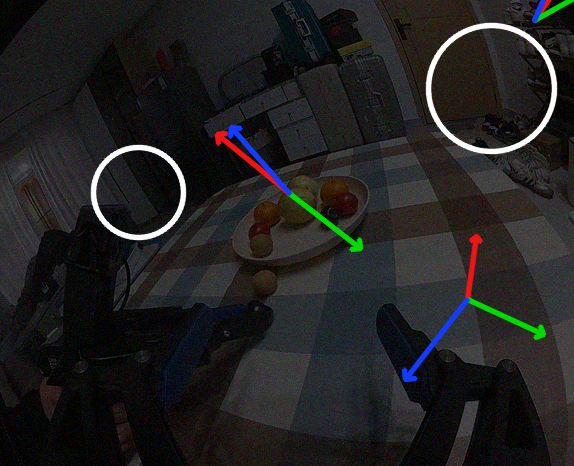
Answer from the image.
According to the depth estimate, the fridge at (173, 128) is 2.11m from the camera.
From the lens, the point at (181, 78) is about 1.96m away.
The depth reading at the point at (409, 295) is 0.17m.
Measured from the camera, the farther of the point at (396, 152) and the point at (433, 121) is the point at (433, 121).
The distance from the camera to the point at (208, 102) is 2.32m.
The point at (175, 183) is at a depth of 2.70m.
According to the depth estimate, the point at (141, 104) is 1.99m from the camera.
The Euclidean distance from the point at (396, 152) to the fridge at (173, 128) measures 2.37m.
